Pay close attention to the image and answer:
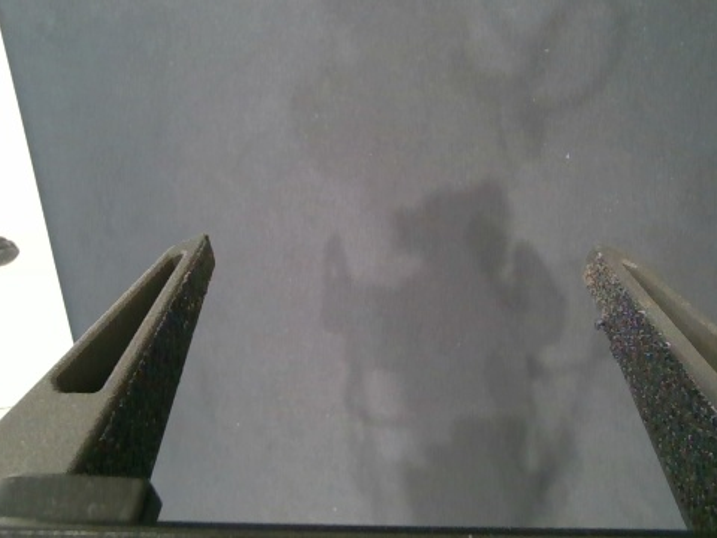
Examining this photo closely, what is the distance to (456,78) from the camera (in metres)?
0.255

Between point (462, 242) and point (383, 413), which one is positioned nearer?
point (462, 242)

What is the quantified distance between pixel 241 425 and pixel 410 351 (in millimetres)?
120

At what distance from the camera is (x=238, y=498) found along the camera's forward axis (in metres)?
0.319

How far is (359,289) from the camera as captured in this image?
283 mm

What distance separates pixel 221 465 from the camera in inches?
12.48

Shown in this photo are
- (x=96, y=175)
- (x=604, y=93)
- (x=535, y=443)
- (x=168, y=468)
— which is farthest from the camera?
(x=168, y=468)

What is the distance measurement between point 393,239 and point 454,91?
3.37 inches

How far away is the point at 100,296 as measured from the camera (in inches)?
12.31

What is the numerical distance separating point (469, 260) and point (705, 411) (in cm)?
19.3

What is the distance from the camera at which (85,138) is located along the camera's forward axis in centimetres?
29.7

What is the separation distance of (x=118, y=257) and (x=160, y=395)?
0.245 m

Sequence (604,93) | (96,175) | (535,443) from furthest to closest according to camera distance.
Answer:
1. (96,175)
2. (535,443)
3. (604,93)

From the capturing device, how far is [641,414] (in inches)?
3.92

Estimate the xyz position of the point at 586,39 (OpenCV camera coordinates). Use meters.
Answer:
(0.114, -0.115, 0.241)

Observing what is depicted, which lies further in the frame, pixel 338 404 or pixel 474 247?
pixel 338 404

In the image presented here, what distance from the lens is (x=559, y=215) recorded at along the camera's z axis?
25.7cm

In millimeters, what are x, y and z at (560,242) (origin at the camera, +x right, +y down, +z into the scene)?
(108, -14, 259)

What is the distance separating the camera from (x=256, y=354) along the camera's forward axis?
0.301 metres

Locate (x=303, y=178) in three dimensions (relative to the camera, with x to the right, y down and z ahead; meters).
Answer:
(-0.031, -0.052, 0.278)

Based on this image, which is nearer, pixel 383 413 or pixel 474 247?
pixel 474 247

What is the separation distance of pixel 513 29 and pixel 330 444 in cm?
25.7

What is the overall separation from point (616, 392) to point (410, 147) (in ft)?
0.577
